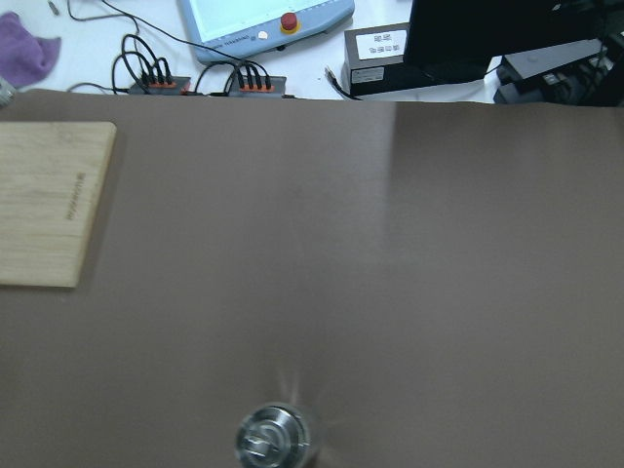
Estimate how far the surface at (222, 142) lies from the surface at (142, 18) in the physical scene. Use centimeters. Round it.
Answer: Estimated: 42 centimeters.
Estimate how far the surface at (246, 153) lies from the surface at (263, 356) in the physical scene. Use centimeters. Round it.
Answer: Estimated: 27 centimeters.
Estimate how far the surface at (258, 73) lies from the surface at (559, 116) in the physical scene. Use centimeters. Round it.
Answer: Estimated: 44 centimeters.
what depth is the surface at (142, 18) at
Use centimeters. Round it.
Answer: Depth: 87 centimeters.
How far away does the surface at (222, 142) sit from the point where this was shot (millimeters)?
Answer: 632 millimeters.
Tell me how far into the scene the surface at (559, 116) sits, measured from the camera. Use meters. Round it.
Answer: The camera is 0.60 meters from the surface at (559, 116).
